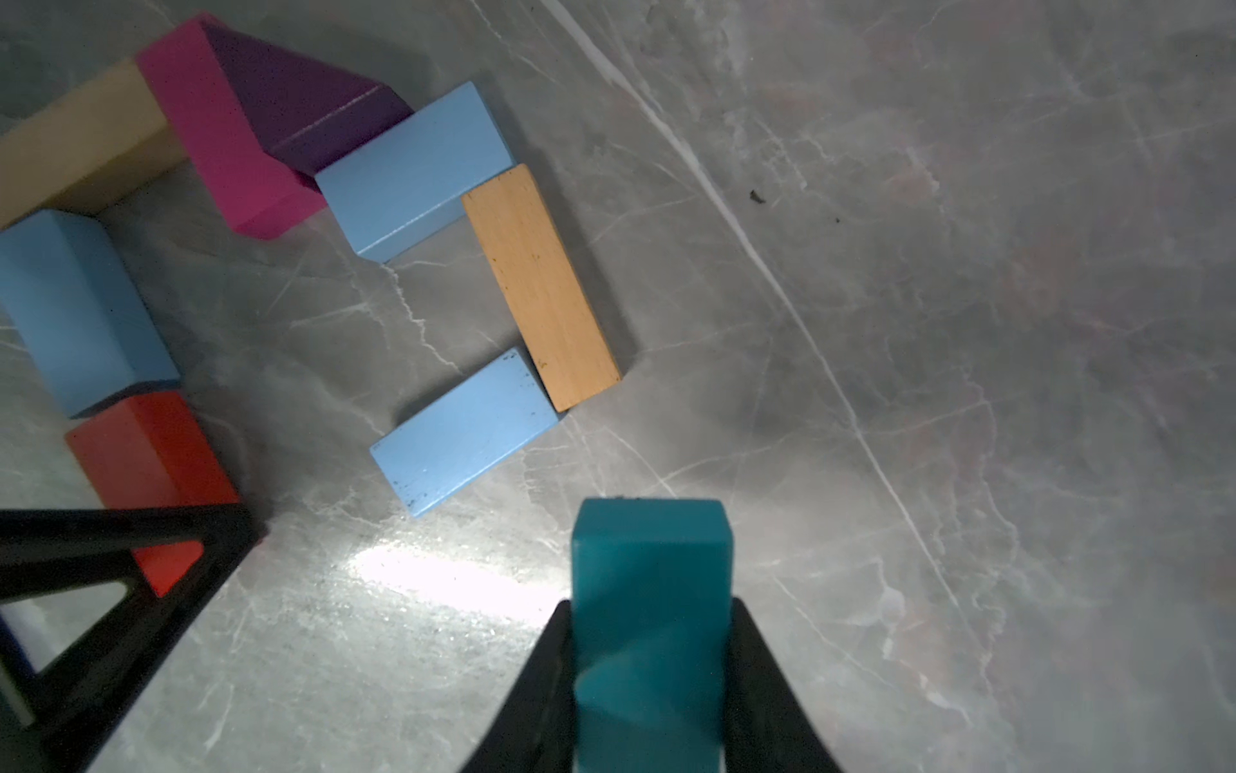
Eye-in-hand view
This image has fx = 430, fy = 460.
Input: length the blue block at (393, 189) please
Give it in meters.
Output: About 0.061 m, I think.
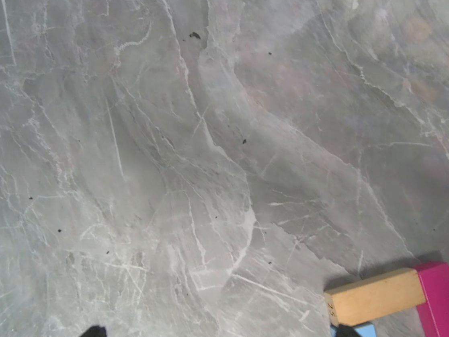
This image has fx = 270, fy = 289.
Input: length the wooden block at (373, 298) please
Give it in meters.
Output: About 0.077 m, I think.
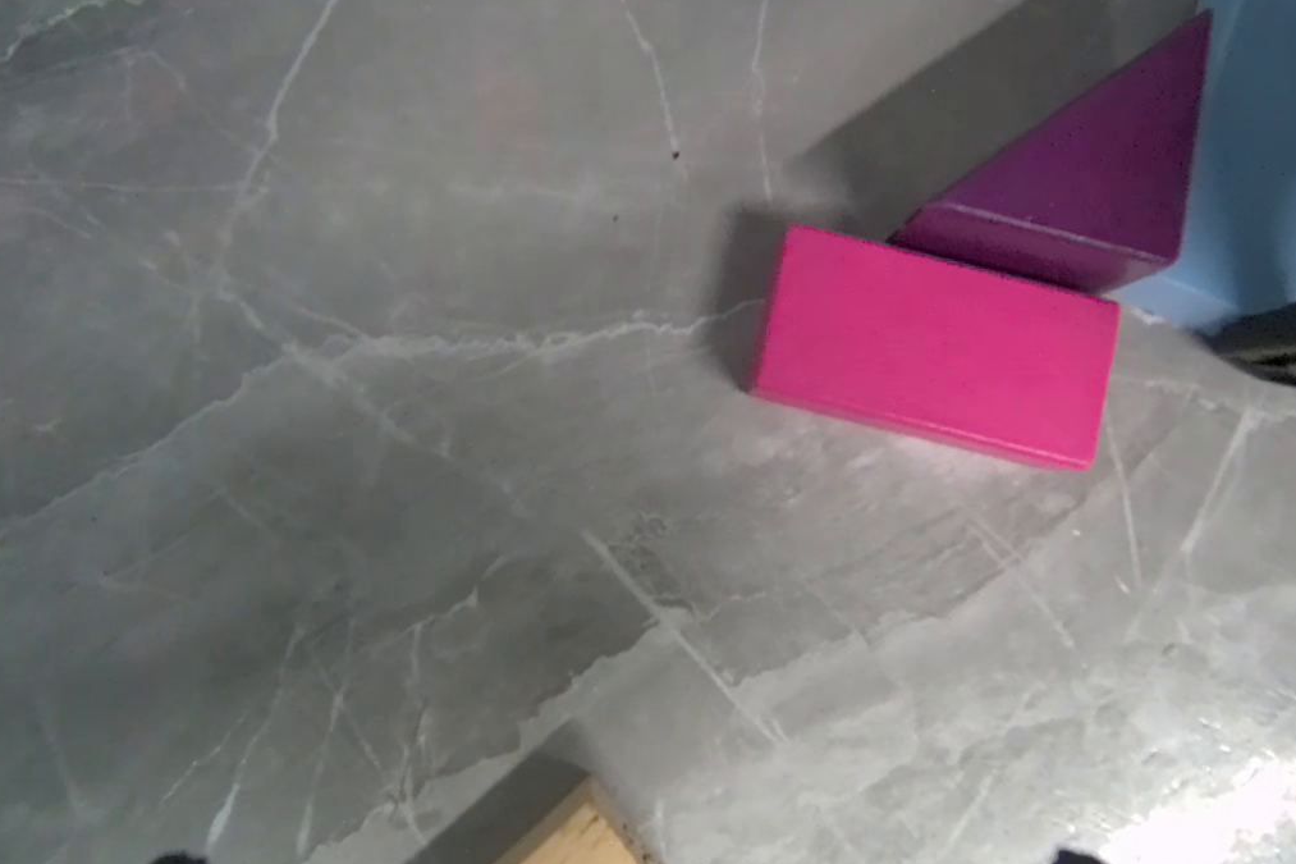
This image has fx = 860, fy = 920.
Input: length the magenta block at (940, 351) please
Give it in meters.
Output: About 0.061 m, I think.
